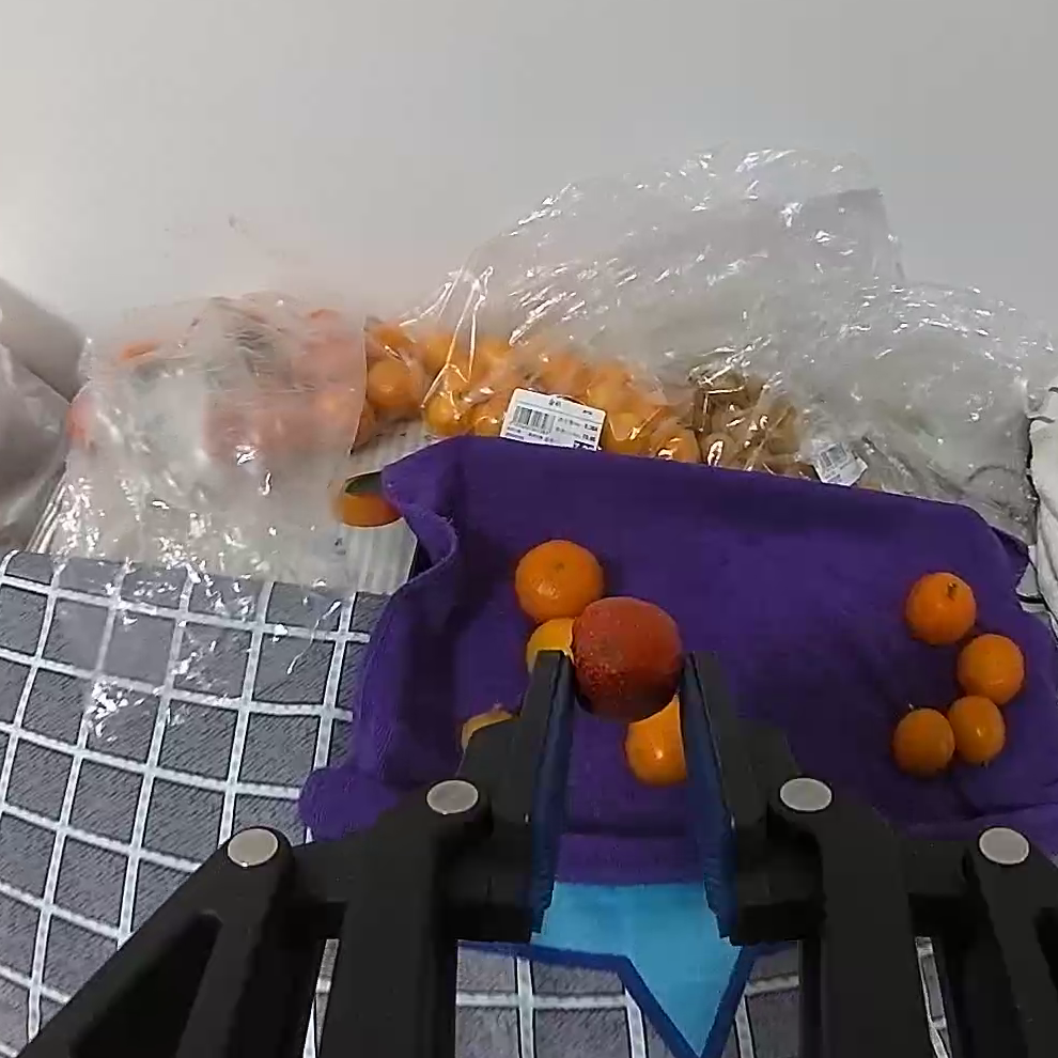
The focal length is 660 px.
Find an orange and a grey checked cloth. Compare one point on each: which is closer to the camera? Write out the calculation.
Orange: at (560, 579), depth ≈ 29.6 cm
Grey checked cloth: at (114, 719), depth ≈ 22.4 cm
Compare the depths: 22.4 < 29.6
Closer to the camera: grey checked cloth
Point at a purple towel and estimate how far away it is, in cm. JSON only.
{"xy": [774, 574], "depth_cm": 36.0}
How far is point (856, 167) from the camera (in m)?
0.384
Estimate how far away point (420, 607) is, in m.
0.269
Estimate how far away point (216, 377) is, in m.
0.292
